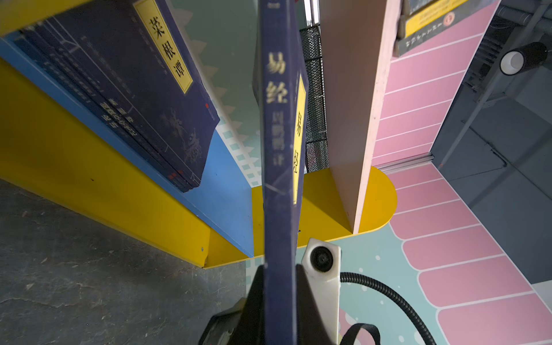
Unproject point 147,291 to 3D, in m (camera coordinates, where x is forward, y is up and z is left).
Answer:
(0.338, -0.204, 0.232)

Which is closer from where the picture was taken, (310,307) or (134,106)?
(310,307)

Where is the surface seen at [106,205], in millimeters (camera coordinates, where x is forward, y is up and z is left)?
(292, -54, 263)

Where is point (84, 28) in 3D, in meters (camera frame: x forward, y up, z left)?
(0.143, 0.096, 0.145)

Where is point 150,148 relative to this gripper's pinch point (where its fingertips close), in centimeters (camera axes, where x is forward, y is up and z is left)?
(10.8, 6.9, 13.4)

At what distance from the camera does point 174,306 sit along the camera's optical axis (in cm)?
38.9

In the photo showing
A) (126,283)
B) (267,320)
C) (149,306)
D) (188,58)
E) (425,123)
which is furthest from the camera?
(425,123)

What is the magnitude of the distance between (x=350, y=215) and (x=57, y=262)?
0.480 meters

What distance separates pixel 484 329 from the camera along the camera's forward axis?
1.897 ft

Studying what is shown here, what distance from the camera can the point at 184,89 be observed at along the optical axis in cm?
25.0

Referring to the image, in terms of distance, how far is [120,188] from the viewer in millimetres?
320

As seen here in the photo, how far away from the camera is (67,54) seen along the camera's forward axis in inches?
5.31

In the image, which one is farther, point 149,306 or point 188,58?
point 149,306

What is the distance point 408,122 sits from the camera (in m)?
0.789

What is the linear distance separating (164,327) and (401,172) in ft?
3.362

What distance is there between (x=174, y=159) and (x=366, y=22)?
0.232 meters

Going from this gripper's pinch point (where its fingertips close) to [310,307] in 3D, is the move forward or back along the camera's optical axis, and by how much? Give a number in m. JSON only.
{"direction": "back", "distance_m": 0.028}

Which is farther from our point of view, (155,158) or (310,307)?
(155,158)

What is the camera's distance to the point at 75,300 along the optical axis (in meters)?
0.240

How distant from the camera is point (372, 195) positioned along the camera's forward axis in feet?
1.671

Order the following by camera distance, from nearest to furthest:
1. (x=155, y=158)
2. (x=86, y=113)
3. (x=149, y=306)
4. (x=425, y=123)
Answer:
(x=86, y=113) < (x=155, y=158) < (x=149, y=306) < (x=425, y=123)

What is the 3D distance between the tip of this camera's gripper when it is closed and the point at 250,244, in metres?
0.426

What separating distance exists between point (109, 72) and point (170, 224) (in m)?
0.331

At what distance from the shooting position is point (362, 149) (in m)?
0.257

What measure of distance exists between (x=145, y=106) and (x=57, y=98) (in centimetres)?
5.7

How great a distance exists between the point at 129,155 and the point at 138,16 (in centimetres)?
12.8

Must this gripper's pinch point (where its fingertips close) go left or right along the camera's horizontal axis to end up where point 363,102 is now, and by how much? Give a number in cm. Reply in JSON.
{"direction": "right", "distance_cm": 9.6}
